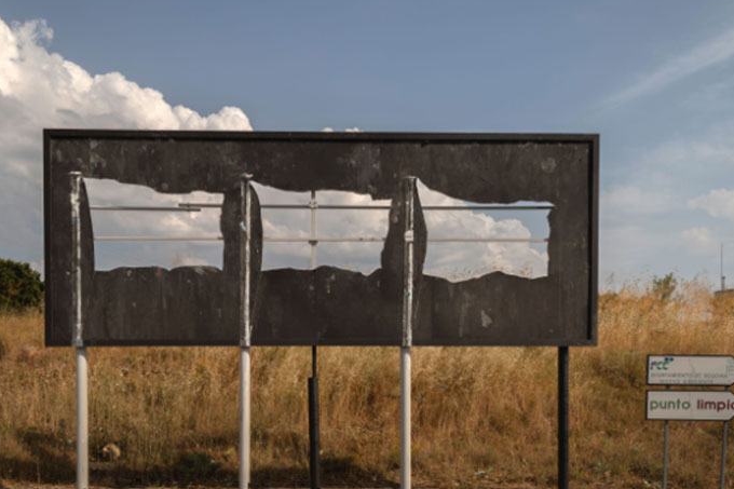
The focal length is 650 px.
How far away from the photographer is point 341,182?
834 centimetres

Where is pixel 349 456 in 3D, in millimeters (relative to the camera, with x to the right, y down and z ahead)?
(-266, 3080, 9516)

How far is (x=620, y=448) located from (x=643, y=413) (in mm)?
1652

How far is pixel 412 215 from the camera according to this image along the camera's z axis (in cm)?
838

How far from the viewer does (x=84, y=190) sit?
8.12m

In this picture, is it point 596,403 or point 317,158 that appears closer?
point 317,158

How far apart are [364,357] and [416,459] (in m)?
2.93

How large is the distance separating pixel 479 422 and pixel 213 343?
190 inches

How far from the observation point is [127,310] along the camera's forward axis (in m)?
8.13

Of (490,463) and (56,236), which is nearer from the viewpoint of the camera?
(56,236)

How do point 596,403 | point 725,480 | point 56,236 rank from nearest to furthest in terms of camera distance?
point 56,236, point 725,480, point 596,403

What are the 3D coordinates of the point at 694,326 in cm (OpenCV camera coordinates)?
(734, 184, 1514)

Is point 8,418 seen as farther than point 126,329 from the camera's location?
Yes

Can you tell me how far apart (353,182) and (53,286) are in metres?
4.00

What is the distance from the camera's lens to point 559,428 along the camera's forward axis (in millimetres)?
8380

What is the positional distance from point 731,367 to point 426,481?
167 inches

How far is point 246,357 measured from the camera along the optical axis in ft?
26.8

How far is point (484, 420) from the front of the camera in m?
10.7

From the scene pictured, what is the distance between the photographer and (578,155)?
8656mm

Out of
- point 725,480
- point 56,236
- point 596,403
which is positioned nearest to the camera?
point 56,236

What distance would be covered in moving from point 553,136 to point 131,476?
7.29 meters

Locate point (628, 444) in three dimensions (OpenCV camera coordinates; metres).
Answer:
(3.97, 3.04, 10.20)

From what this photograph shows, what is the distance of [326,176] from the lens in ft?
27.3
